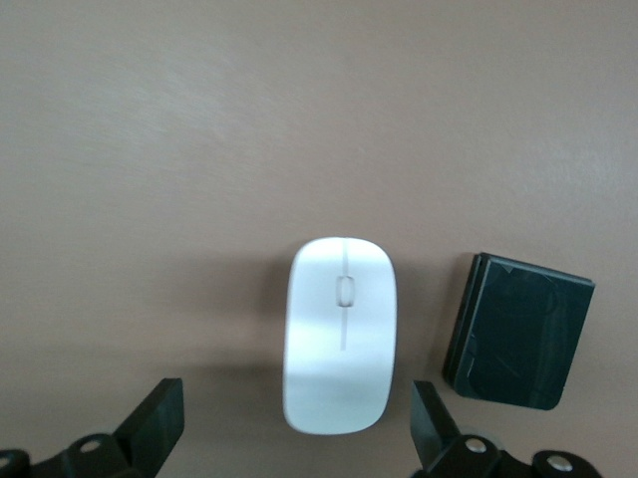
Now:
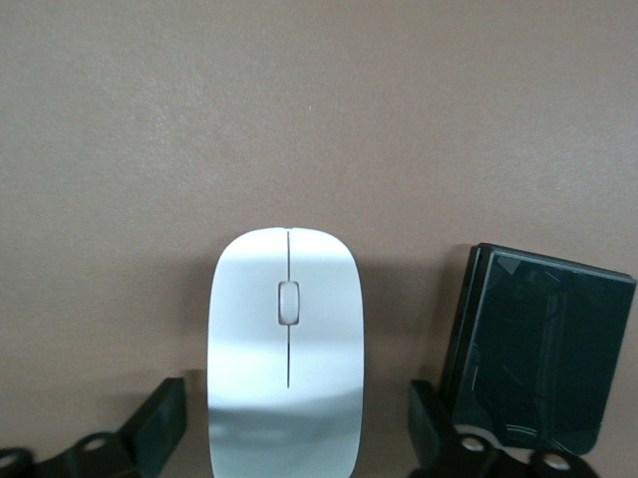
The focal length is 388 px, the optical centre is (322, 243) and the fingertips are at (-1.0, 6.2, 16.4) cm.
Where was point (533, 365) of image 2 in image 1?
[516, 345]
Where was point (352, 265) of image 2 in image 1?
[389, 266]
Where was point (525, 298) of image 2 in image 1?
[512, 294]
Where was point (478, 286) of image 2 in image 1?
[478, 284]
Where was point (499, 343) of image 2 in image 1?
[492, 326]
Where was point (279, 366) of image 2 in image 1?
[336, 339]
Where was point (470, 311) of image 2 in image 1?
[471, 302]
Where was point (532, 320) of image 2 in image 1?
[516, 311]
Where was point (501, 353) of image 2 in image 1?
[493, 334]
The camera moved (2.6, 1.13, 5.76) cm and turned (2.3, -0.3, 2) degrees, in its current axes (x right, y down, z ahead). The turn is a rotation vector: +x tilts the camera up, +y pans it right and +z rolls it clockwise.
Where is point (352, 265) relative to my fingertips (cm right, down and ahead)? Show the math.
Same point in image 1: (389, 266)
Lens distortion: small
Without the rotation = (389, 266) rotated by (-2.3, 0.3, -2) degrees = (392, 279)
Shift in x = 392 - 352 = 40 px
Pixels from centre = 392 - 322 = 70 px
Depth = (focal length * move right - pixels from centre * move ahead) / shift = (388 * 2.6 - 70 * 5.76) / 40 = (1008.8 - 403.2) / 40 = 605.6 / 40 = 15.1 cm
Right of the camera = (x - centre x) * depth / focal length = (352 - 322) * 15.1 / 388 = 1.2 cm
Down from the camera = (y - centre y) * depth / focal length = (265 - 243) * 15.1 / 388 = 0.9 cm
From the fingertips = (right, down, depth) - fingertips = (1.2, 0.9, 15.1) - (-1.0, 6.2, 16.4) = (2.2, -5.3, -1.3) cm
Between the fingers? no
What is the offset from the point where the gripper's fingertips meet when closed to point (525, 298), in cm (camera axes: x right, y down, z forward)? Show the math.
Same point in image 1: (512, 294)
Lens distortion: small
Without the rotation = (512, 294) rotated by (-2.3, 0.3, -2) degrees = (518, 303)
Shift in x = 518 - 525 = -7 px, too small to triangulate
Depth by eye ≈ 15.9 cm
Right of the camera = (x - centre x) * depth / focal length = (525 - 322) * 15.9 / 388 = 8.3 cm
Down from the camera = (y - centre y) * depth / focal length = (298 - 243) * 15.9 / 388 = 2.3 cm
From the fingertips = (right, down, depth) - fingertips = (8.3, 2.3, 15.9) - (-1.0, 6.2, 16.4) = (9.3, -3.9, -0.5) cm
Between the fingers? no
